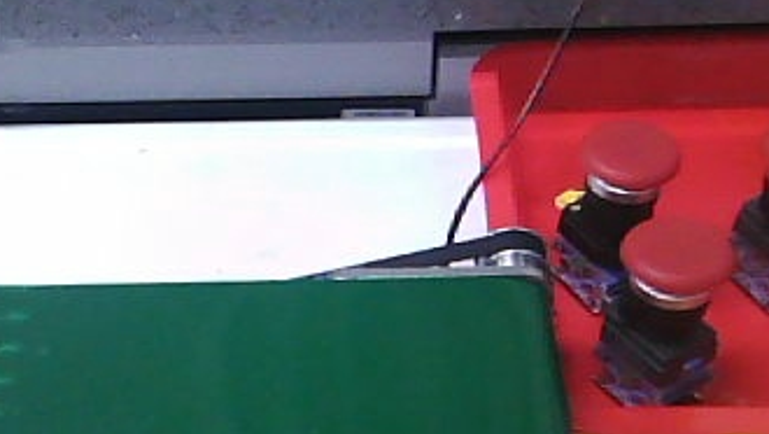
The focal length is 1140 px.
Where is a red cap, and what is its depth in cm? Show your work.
Location: (630, 152)
Opposite edges: (583, 155), (679, 155)
Apparent size = 679 − 583 = 96 px
Actual size ≈ 3.6 cm
Distance = focal length × actual size / apparent size = 1140 × 3.6 / 96 = 42.8 cm
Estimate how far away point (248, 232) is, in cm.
54.4
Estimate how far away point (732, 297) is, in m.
0.48
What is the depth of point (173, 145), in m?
0.60
